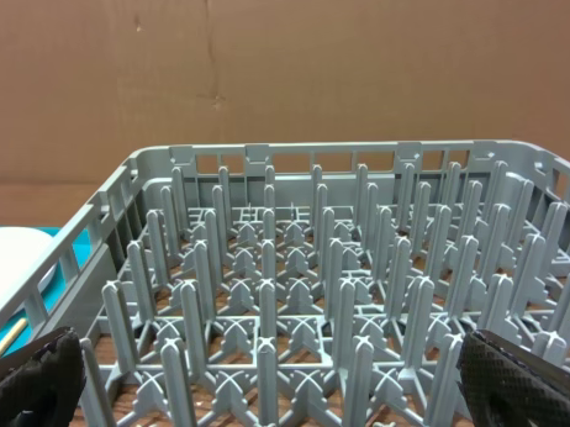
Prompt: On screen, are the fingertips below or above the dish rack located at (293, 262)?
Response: below

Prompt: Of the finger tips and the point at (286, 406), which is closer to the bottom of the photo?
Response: the point at (286, 406)

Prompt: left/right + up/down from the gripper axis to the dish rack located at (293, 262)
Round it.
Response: right 1 inch; down 6 inches

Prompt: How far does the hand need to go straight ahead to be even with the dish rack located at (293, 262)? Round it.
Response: 11 inches

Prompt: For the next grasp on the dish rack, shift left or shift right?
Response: right

